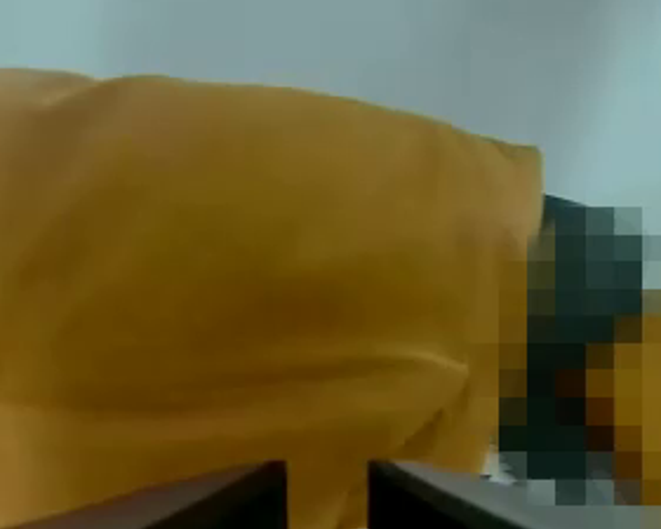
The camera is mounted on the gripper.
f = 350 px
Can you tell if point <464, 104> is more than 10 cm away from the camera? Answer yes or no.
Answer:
Yes
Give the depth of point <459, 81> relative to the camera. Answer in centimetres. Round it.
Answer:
Approx. 33 cm
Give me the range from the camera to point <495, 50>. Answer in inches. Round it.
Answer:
Approx. 13 in
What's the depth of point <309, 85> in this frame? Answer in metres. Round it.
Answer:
Approx. 0.30 m
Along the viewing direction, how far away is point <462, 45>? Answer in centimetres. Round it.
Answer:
Approx. 31 cm
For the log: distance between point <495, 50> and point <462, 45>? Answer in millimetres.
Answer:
Approx. 41 mm
